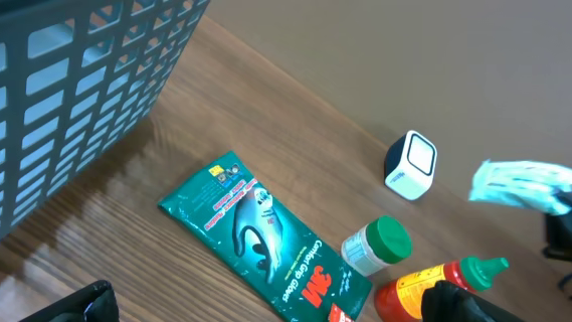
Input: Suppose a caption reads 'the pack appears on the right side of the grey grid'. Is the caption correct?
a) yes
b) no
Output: a
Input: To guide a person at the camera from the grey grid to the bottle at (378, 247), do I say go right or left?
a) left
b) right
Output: b
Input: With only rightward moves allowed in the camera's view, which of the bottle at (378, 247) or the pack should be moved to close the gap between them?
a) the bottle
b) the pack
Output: b
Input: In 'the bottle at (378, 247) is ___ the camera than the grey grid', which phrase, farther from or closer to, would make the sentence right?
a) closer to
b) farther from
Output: b
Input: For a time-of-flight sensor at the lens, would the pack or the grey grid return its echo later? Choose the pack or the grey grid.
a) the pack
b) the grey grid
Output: a
